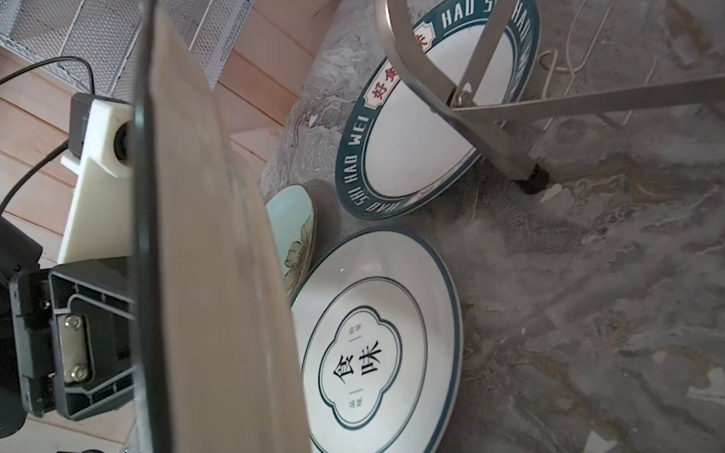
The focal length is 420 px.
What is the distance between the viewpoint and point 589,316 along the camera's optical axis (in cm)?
23.6

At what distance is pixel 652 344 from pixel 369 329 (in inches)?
6.85

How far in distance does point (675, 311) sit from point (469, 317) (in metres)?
0.101

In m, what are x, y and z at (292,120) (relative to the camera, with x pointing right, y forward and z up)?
(-0.119, 0.683, 0.159)

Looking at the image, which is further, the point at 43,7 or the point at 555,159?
the point at 43,7

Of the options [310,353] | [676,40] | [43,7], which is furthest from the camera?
[43,7]

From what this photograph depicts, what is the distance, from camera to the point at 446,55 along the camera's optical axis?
1.360 ft

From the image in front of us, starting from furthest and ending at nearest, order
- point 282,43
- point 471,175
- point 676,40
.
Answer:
point 282,43 → point 471,175 → point 676,40

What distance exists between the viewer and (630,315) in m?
0.224

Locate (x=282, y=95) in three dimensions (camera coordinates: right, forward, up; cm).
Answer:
(-14.5, 73.6, 21.2)

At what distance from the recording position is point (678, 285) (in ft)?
0.713

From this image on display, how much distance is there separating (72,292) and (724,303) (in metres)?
0.275

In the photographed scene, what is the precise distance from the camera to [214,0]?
0.587 meters

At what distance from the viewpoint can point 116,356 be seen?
167mm

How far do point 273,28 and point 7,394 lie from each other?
2.084 feet

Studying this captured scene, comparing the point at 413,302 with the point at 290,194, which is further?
the point at 290,194

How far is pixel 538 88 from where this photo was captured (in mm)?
326

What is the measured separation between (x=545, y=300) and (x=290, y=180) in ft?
1.329

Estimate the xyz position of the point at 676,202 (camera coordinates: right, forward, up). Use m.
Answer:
(0.141, 0.233, 0.009)

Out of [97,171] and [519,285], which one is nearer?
[97,171]

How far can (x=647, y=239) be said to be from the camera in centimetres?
23.4

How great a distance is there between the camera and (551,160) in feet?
0.962

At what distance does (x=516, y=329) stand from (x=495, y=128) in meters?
0.106
